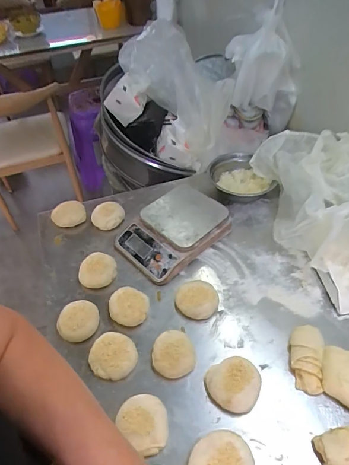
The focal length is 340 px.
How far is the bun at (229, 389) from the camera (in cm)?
51.6
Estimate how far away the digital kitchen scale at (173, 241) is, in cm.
71.7
